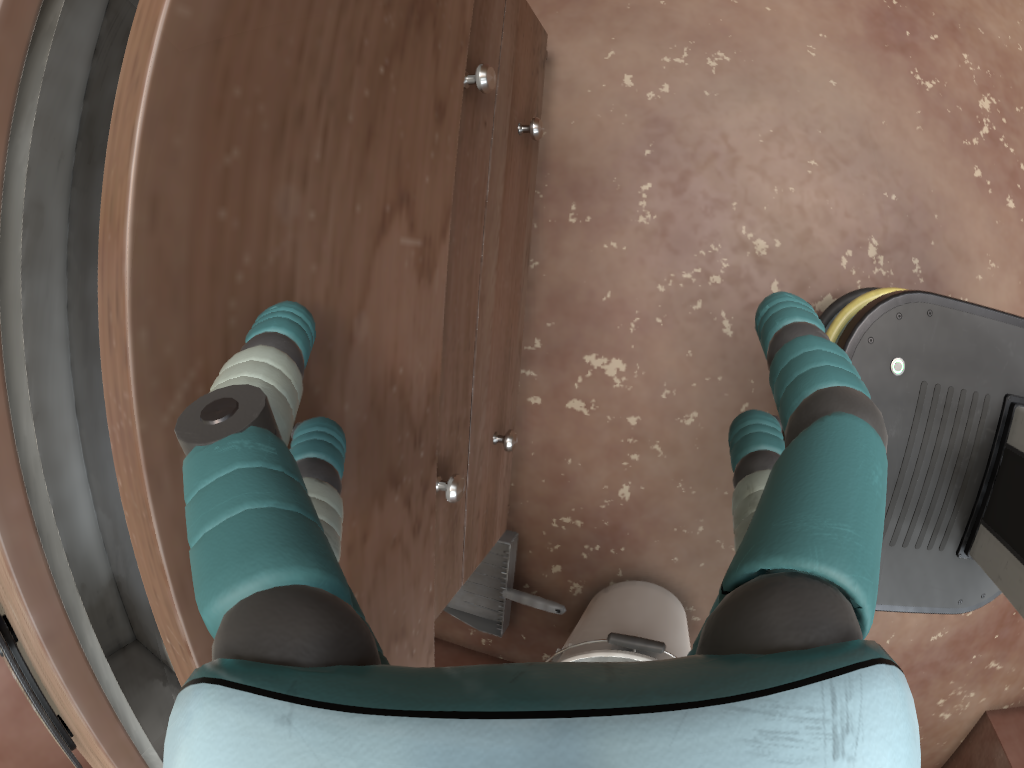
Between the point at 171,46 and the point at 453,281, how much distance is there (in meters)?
0.45

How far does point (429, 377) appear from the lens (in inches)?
8.64

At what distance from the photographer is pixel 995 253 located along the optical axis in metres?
0.54

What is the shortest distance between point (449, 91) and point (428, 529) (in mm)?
209

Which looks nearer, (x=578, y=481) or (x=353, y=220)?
(x=353, y=220)

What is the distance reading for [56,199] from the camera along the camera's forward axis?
279 millimetres

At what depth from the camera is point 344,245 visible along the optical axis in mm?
148

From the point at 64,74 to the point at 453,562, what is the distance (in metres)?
0.73

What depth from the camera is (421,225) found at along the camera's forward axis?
0.19 meters

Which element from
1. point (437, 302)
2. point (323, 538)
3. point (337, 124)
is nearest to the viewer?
point (323, 538)

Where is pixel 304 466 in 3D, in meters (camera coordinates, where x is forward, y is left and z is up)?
(0.118, 0.053, -0.021)

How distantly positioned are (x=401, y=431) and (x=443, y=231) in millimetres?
89

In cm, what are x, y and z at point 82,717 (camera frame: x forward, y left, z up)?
(13.9, 21.9, -17.0)

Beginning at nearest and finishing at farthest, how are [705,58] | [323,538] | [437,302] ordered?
[323,538]
[437,302]
[705,58]

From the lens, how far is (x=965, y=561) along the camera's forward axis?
0.45 m

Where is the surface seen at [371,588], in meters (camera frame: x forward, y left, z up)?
(0.192, 0.060, -0.087)

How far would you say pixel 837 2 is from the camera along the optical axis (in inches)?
21.65

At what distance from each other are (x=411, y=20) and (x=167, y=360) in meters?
0.15

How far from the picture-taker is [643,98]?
0.71m

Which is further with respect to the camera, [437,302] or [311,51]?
[437,302]

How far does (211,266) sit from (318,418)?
55 millimetres

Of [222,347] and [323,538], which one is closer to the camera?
[323,538]

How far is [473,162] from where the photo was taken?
0.52 meters
